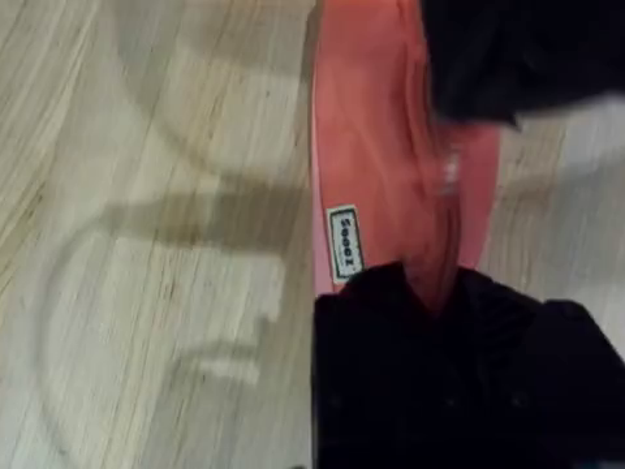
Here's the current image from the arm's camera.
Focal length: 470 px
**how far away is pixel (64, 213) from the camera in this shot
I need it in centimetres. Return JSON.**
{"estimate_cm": 25.5}

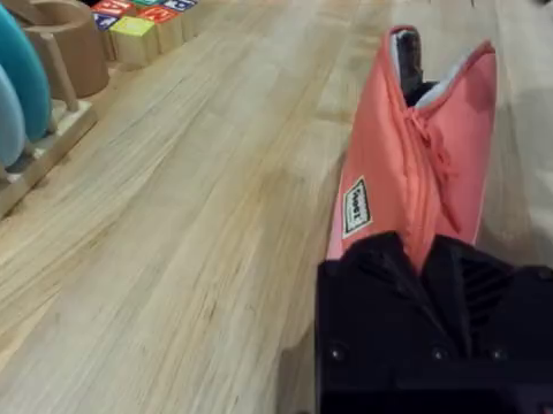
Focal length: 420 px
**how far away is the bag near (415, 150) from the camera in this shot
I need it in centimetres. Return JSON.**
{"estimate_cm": 20.8}

